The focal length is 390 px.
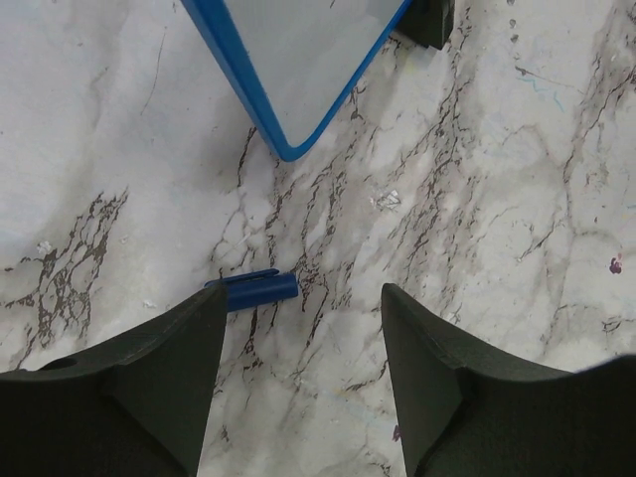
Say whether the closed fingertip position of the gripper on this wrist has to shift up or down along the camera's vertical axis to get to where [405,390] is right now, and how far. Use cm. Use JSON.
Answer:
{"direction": "down", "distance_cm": 2.2}

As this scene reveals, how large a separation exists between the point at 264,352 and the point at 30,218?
110 mm

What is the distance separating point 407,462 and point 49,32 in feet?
0.653

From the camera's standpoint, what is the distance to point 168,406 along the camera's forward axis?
9.2cm

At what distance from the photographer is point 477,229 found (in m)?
0.197

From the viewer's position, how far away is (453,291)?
0.643 ft

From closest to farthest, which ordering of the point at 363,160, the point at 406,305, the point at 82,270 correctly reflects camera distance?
the point at 406,305 < the point at 82,270 < the point at 363,160

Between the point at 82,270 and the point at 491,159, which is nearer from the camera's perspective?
the point at 82,270

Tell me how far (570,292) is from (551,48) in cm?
13.1

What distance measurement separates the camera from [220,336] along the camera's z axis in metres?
0.137

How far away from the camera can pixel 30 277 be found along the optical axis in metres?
0.154

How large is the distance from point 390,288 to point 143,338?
0.262 ft

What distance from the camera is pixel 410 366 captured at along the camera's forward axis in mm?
101

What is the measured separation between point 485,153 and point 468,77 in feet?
0.127

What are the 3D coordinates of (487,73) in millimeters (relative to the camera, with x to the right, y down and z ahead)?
(83, -85, 194)

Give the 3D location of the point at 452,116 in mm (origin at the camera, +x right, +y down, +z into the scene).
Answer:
(65, -62, 191)

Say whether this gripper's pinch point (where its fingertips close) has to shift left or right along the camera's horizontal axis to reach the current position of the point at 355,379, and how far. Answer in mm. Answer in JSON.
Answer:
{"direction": "right", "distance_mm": 23}

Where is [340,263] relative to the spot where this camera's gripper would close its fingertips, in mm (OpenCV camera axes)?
(16, -9, 33)

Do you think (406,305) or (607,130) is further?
(607,130)

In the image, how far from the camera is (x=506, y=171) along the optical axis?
199 millimetres

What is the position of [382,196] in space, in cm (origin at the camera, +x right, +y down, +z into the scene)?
(2.9, -2.2, 18.5)

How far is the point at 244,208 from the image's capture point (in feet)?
0.562

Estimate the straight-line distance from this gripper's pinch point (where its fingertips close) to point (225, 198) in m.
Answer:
0.056

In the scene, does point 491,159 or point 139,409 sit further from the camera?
point 491,159

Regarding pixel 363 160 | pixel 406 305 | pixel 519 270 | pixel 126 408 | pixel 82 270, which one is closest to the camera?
pixel 126 408

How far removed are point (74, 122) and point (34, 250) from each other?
5.4 cm

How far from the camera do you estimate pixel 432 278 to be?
19.3 cm
